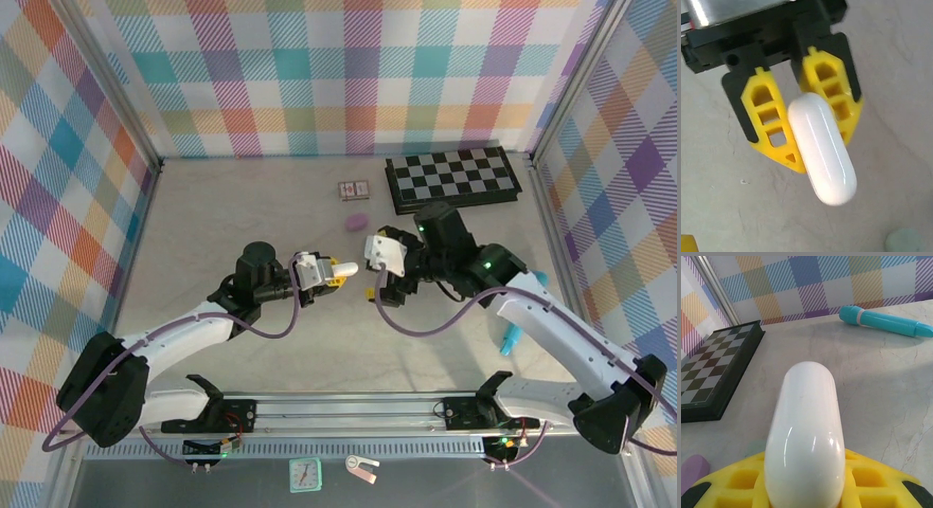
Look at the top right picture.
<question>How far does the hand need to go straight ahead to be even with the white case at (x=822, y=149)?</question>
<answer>4.9cm</answer>
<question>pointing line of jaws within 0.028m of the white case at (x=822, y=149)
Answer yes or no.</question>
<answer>Yes</answer>
